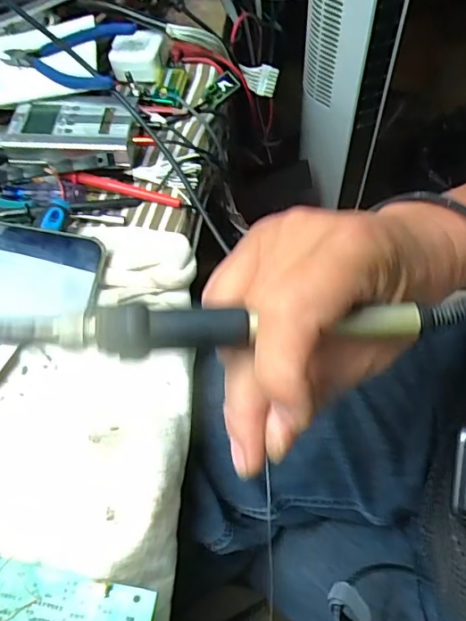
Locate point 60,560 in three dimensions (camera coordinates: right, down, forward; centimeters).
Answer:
(-10.0, 14.5, 28.9)

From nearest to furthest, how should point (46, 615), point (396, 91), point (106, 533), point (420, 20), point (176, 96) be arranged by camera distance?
1. point (46, 615)
2. point (106, 533)
3. point (176, 96)
4. point (420, 20)
5. point (396, 91)

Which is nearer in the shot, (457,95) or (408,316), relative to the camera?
(408,316)

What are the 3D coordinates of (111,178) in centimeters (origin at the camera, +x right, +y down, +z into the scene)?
(-9.9, -10.7, 40.7)

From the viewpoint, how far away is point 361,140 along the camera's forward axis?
0.732m

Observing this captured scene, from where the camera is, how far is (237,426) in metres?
0.193

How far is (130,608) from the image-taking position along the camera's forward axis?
268 mm

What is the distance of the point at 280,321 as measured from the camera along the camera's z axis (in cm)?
16.4

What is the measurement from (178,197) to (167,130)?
0.202 ft

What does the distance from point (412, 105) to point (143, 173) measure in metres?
1.116

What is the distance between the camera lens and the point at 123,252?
37.0 cm

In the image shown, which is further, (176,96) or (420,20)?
(420,20)

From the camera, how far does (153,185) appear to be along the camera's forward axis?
0.418 m

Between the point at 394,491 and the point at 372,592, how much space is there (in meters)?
0.075

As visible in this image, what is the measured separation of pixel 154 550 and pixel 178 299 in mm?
167

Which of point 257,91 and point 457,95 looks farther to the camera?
point 457,95

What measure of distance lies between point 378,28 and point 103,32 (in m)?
0.338

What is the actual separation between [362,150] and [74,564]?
660 mm

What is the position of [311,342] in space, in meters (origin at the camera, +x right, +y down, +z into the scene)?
(0.026, 0.010, 0.164)

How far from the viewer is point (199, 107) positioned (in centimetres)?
45.3

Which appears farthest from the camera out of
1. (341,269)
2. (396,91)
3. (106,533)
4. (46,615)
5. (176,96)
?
(396,91)

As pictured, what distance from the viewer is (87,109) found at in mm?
414

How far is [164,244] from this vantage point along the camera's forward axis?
1.243 feet
